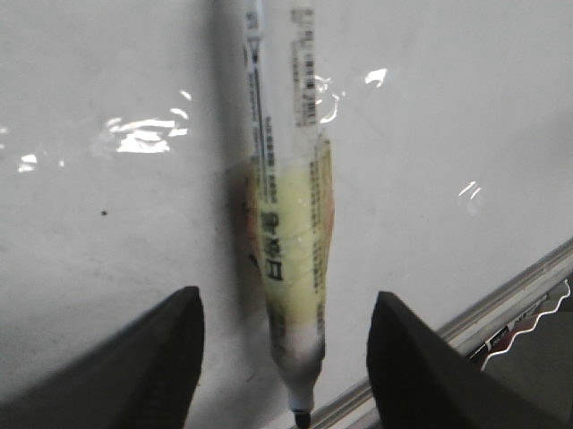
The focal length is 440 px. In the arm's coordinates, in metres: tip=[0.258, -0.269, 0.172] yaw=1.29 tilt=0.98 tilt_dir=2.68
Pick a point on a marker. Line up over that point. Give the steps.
Marker: at (291, 223)
Going straight down, the gripper lands at: (285, 322)
Error right in the picture ≈ -0.007 m
Error up in the picture ≈ 0.014 m
Picture right, in the arm's axes = (cos(yaw), sin(yaw)) = (cos(1.29), sin(1.29)) = (0.277, 0.961)
Picture up, in the arm's axes = (-sin(yaw), cos(yaw)) = (-0.961, 0.277)
Move = error right · picture right + error up · picture up = -0.007 · (0.277, 0.961) + 0.014 · (-0.961, 0.277) = (-0.015, -0.003) m
New position = tip + move = (0.258, -0.269) + (-0.015, -0.003) = (0.243, -0.272) m
Distance to move = √((-0.015)² + (-0.003)²) = 0.015 m
Lined up already (within 0.02 m)? 0.015 < 0.02, so yes
